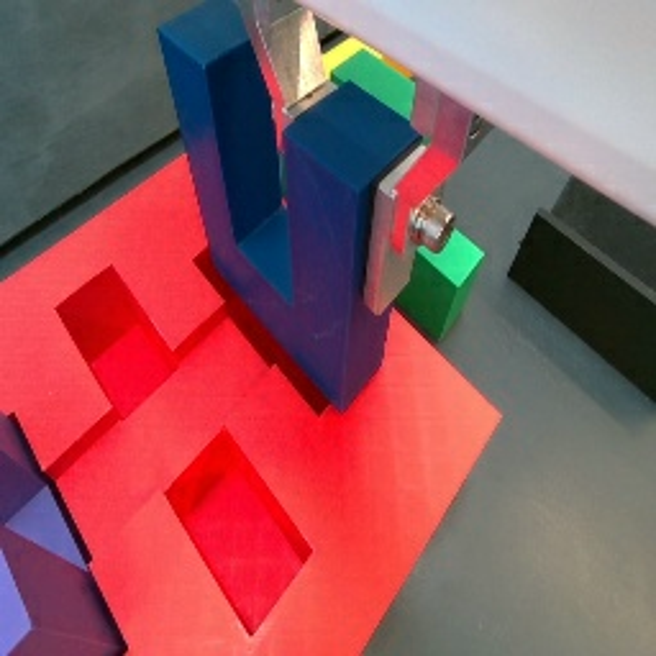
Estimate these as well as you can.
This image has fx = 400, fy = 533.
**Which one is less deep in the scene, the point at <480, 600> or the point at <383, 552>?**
The point at <383, 552>

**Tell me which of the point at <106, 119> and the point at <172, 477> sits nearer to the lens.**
The point at <172, 477>

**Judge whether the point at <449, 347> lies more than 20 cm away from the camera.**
Yes

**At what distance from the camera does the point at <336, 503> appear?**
Around 17.6 cm

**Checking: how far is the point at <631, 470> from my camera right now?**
Around 24.1 cm

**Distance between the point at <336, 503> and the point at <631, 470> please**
Around 19.3 cm

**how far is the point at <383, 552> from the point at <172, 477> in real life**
Around 9.9 cm

